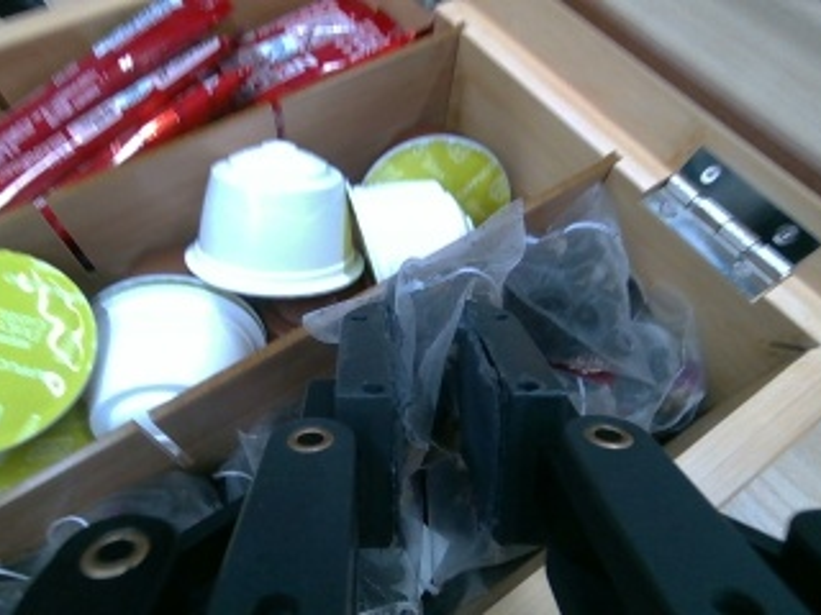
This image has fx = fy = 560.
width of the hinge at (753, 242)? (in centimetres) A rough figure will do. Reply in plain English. Side to side, the width of the hinge at (753, 242) is about 2 cm.
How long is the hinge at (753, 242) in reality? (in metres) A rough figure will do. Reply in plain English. The longest side of the hinge at (753, 242) is approximately 0.04 m.
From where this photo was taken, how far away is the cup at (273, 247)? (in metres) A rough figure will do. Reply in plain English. The cup at (273, 247) appears at a camera distance of 0.15 m.
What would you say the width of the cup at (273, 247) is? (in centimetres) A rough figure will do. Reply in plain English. For the cup at (273, 247), the width is 4 cm.
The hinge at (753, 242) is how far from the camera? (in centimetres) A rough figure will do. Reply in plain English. The hinge at (753, 242) has a depth from the camera of 14 cm.
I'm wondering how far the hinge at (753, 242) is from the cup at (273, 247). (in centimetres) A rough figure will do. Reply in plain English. Taking depth into account, the cup at (273, 247) and the hinge at (753, 242) are 12 cm apart.
